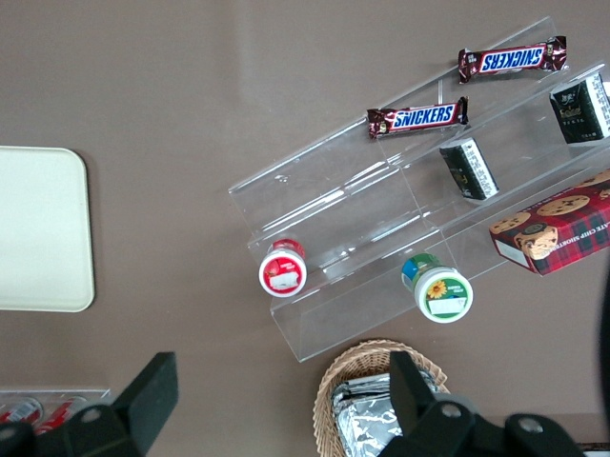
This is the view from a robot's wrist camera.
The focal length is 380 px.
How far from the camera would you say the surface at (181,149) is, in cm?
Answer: About 55.8 centimeters
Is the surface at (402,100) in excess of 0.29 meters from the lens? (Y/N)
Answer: Y
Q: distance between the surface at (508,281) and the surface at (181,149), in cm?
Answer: About 53.7 centimeters
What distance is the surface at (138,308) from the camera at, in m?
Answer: About 0.601 meters
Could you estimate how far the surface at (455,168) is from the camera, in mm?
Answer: About 467 millimeters
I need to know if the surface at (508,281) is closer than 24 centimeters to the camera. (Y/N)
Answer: N
